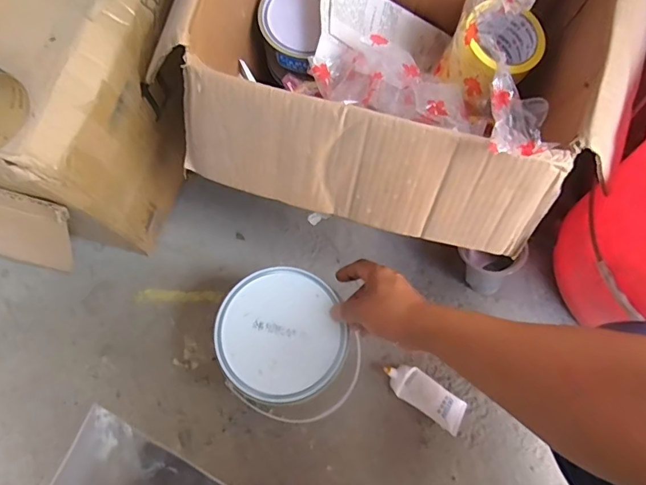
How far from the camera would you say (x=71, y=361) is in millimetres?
689

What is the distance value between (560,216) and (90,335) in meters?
0.756

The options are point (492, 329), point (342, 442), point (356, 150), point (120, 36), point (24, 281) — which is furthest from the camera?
point (24, 281)

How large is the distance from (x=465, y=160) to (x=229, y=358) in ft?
1.088

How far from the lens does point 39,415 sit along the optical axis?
66.2 cm

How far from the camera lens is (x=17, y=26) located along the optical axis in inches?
19.24

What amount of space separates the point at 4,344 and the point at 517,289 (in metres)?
0.800

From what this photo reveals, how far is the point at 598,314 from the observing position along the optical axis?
0.654 metres

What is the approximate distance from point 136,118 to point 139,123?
0.040 ft

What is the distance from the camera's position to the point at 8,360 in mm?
687

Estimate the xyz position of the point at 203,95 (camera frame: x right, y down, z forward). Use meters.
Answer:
(-0.118, -0.145, 0.452)

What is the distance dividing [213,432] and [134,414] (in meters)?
0.117

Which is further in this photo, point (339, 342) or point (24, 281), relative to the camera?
point (24, 281)

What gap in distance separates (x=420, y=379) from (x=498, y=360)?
325 millimetres

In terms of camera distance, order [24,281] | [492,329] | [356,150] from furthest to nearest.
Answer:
[24,281] → [356,150] → [492,329]

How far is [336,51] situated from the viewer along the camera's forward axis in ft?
1.869

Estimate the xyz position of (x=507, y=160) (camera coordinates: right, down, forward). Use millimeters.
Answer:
(169, -75, 420)

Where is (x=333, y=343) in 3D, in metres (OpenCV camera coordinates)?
(0.012, 0.115, 0.524)

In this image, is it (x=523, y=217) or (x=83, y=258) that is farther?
(x=83, y=258)

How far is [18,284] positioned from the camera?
0.722 meters

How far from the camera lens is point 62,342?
2.287ft

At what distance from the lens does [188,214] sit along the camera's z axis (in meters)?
0.753

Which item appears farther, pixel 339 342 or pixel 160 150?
pixel 160 150
